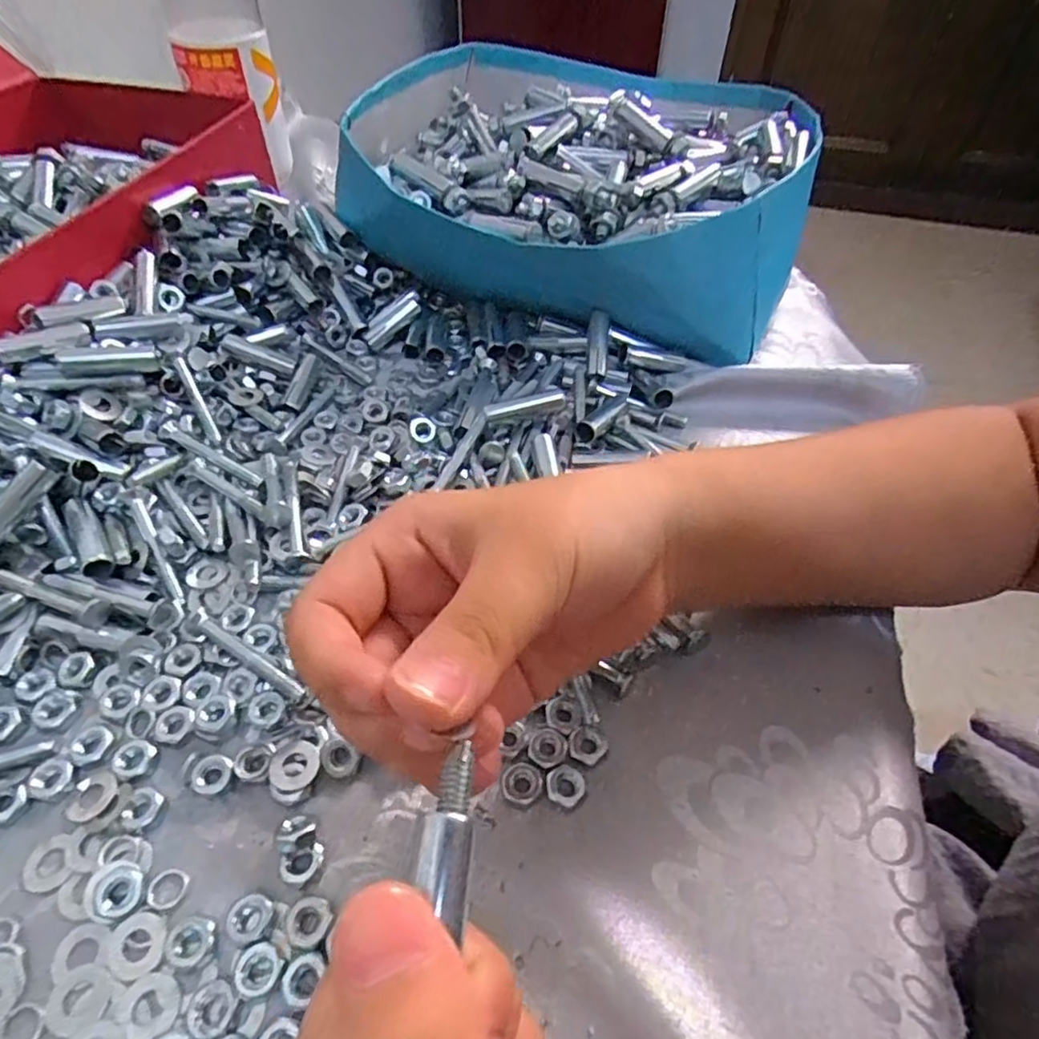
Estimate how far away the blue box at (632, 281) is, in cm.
42.4
